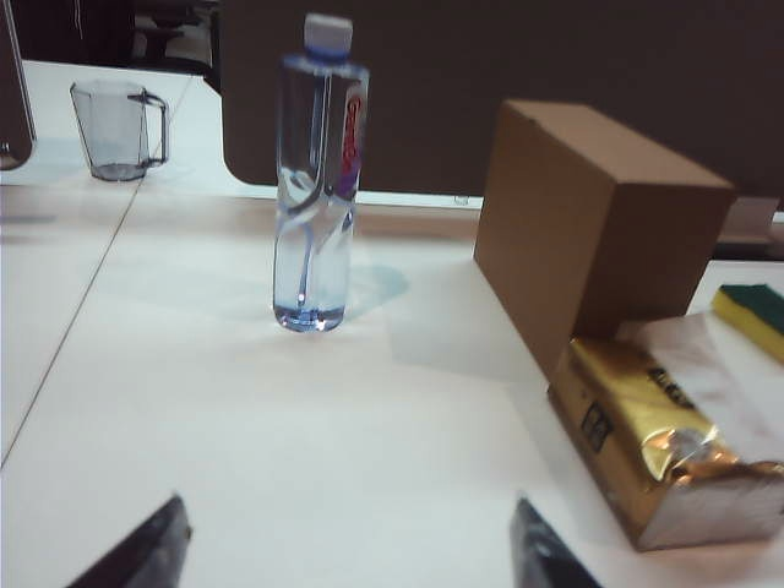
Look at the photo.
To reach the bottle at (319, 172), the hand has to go left.
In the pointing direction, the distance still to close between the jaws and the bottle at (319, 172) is 333 mm.
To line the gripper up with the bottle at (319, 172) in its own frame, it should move 55 mm to the left and 38 mm down.
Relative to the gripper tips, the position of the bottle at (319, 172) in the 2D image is higher.
